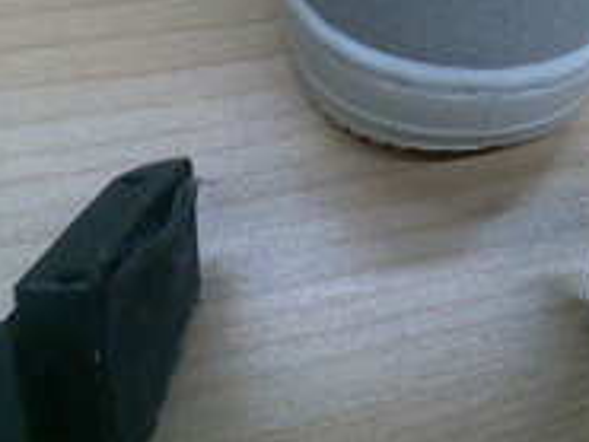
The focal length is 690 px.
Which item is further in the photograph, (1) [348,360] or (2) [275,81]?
(2) [275,81]

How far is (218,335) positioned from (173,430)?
15 millimetres

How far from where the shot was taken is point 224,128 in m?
0.122

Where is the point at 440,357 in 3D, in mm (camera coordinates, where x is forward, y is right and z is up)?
(104, 22, -20)

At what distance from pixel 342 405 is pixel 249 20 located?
0.244 feet

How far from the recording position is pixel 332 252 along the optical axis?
0.111m

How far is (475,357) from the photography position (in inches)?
4.08

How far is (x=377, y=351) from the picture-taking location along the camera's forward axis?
0.104 metres

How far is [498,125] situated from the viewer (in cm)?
9.2

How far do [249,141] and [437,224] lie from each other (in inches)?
1.39

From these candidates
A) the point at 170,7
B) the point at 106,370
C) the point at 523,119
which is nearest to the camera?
the point at 106,370

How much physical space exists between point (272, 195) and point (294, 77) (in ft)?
0.082

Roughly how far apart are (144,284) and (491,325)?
56 mm

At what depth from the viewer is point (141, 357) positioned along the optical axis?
0.074 m

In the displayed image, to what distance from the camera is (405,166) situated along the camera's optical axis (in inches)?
4.64

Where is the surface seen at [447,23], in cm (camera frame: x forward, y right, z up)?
(9.1, 2.1, 2.7)

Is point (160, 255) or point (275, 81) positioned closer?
point (160, 255)

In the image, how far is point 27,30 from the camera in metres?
0.132

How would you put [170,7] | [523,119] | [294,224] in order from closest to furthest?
[523,119]
[294,224]
[170,7]

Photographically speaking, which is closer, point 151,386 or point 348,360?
point 151,386

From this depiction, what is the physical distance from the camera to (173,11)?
13.4cm

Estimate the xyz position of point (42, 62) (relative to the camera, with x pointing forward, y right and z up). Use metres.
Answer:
(0.129, -0.047, 0.030)

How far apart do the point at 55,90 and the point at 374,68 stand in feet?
0.200
